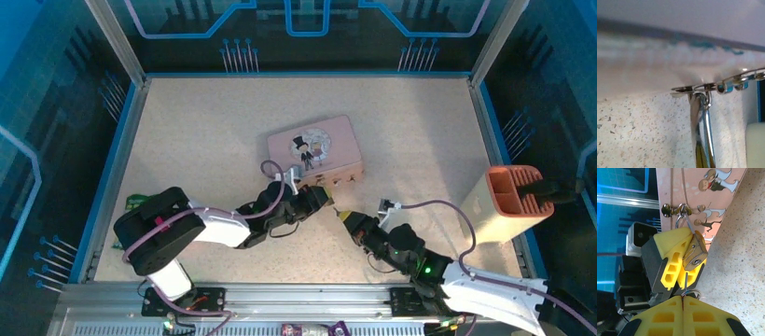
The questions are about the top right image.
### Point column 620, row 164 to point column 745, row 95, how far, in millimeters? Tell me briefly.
~357 millimetres

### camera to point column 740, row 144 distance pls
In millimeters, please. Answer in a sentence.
Its depth is about 405 millimetres.

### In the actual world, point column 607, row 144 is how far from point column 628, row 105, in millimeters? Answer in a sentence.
I'd say 35 millimetres.

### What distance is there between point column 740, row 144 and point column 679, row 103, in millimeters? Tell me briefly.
About 229 millimetres.

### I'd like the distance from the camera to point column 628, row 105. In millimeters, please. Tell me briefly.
176 millimetres.

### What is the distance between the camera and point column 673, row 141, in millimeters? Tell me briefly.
Depth: 220 millimetres.

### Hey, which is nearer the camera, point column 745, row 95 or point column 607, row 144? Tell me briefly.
Going with point column 607, row 144.

